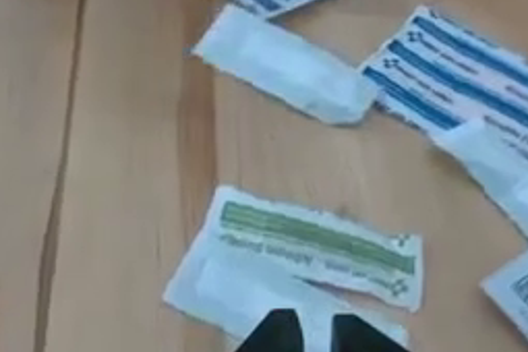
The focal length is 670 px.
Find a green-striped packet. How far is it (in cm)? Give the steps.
Position in the image: (309, 241)
Endpoints: (207, 213), (422, 275)
Size in the image = sqrt((422 - 207)**2 + (275 - 213)**2) = 224 px
Actual size ~ 6.1 cm
Distance from the camera = focal length * actual size / size in the image = 670 * 6.1 / 224 = 18.2 cm
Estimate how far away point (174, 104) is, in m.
0.21
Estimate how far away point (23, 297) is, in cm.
16.8
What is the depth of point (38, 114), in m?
0.20
